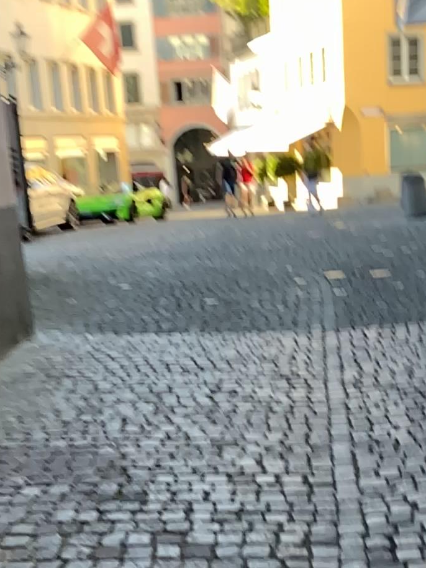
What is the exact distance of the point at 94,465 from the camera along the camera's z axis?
154 inches

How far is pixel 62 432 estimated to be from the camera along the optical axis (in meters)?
4.35

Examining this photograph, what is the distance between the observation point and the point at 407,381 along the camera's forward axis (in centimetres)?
477

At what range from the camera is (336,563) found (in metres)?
2.88

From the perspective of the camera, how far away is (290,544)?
3.04m
